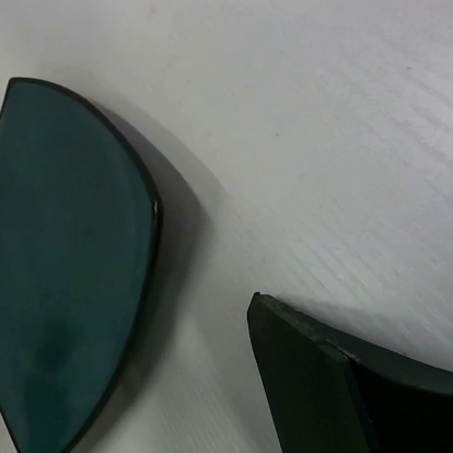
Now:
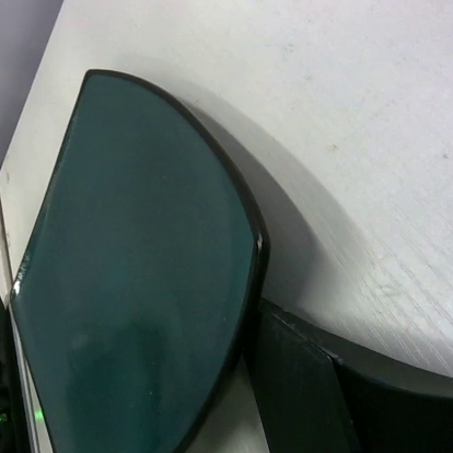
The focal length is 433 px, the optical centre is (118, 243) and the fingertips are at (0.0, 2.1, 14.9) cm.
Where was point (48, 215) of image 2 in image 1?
out of view
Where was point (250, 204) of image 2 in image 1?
[150, 184]
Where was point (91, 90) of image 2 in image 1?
[15, 97]
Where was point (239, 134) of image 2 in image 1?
[140, 127]
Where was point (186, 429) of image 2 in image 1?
[108, 382]
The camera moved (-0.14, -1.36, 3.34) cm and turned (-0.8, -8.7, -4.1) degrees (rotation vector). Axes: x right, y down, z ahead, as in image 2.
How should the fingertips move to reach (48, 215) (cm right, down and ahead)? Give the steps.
Same point in image 1: out of view, so can't triangulate
Depth ≈ 27.4 cm
Right of the camera = (x − centre x) × depth ÷ focal length = (48 − 118) × 27.4 ÷ 433 = -4.4 cm
Down from the camera = (y − centre y) × depth ÷ focal length = (215 − 243) × 27.4 ÷ 433 = -1.8 cm
Offset = (right, down, depth) − fingertips = (-4.4, -1.8, 27.4) − (0.0, 2.1, 14.9) = (-4.4, -3.9, 12.5) cm
Between the fingers? no
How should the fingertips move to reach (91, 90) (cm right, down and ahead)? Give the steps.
Same point in image 1: (15, 97)
Lens distortion: small
Without the rotation = (15, 97) rotated by (0.8, 8.7, 4.1) degrees = (93, 89)
Shift in x = 93 − 91 = 2 px, too small to triangulate
Depth ≈ 23.6 cm
Right of the camera = (x − centre x) × depth ÷ focal length = (91 − 118) × 23.6 ÷ 433 = -1.5 cm
Down from the camera = (y − centre y) × depth ÷ focal length = (90 − 243) × 23.6 ÷ 433 = -8.3 cm
Offset = (right, down, depth) − fingertips = (-1.5, -8.3, 23.6) − (0.0, 2.1, 14.9) = (-1.5, -10.4, 8.7) cm
Between the fingers? no
